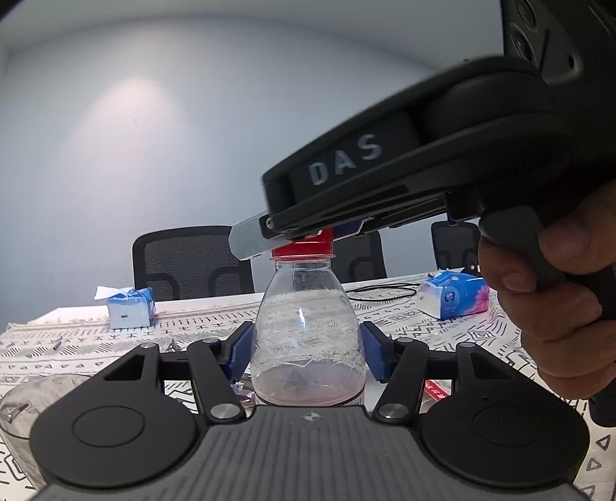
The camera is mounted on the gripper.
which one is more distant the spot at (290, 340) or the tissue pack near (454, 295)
the tissue pack near (454, 295)
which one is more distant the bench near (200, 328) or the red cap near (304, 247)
the bench
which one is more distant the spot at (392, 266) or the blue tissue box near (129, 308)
the spot at (392, 266)
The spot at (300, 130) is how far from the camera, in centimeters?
approximately 190.8 cm
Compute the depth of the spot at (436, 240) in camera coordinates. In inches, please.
approximately 56.6 in
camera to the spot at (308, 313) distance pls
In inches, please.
approximately 4.9 in
